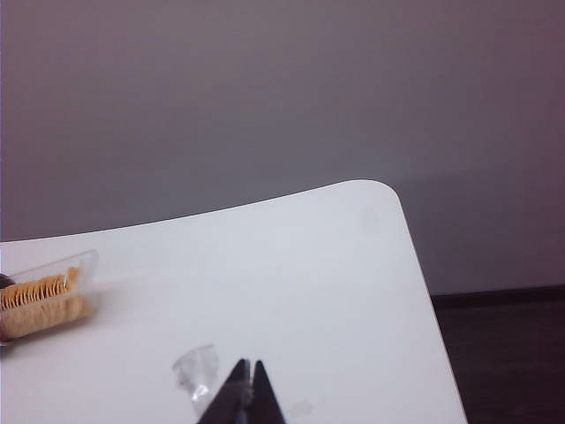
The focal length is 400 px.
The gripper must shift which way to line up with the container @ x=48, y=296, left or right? left
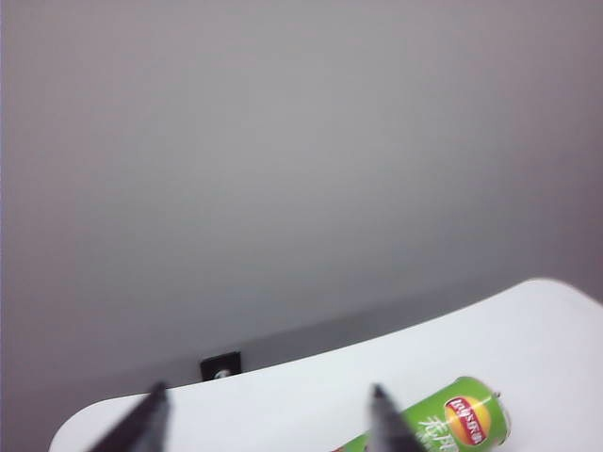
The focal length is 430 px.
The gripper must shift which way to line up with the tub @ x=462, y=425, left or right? right
